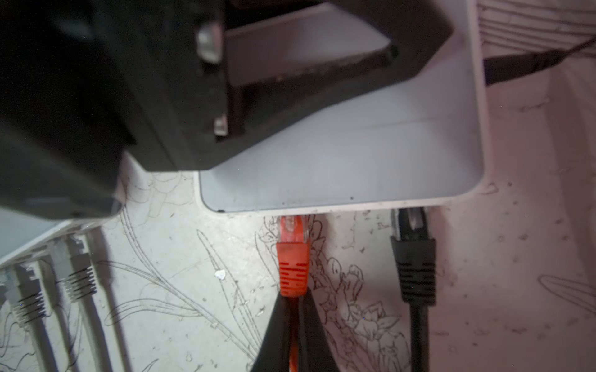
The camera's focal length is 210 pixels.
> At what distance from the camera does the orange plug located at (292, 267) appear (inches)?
3.3 in
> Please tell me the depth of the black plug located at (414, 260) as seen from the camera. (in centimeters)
7.4 cm
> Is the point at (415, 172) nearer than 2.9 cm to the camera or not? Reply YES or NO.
NO
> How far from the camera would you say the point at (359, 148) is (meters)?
0.073 m
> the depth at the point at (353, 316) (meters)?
0.093 m
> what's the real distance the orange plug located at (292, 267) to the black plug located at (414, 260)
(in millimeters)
45 mm
